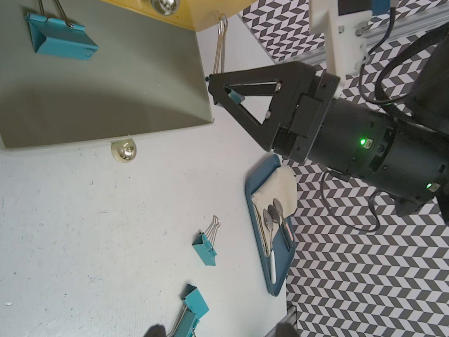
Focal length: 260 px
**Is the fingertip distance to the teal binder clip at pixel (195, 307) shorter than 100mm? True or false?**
false

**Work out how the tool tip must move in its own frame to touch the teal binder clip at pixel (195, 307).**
20mm left; 249mm down; 212mm forward

